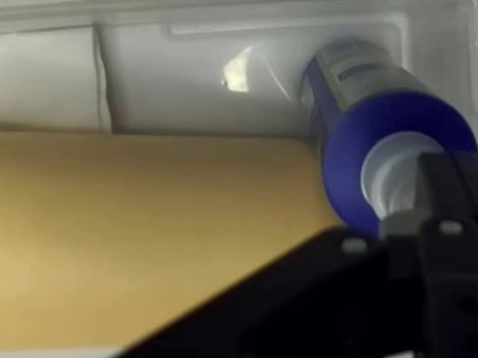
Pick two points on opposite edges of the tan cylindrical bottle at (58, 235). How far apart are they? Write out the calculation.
Actual span ~ 8.8 cm
Edges: (56, 132), (61, 349)
Apparent span = sqrt((61 - 56)**2 + (349 - 132)**2) = 217 px
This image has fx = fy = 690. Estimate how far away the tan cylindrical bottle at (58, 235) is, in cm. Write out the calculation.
Depth = focal length * actual span / apparent span = 690 * 8.8 / 217 = 28.0 cm
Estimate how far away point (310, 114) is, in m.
0.353
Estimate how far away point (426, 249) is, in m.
0.122
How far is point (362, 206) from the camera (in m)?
0.215
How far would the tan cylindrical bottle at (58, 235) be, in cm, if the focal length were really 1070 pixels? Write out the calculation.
Depth = focal length * actual span / apparent span = 1070 * 8.8 / 217 = 43.4 cm
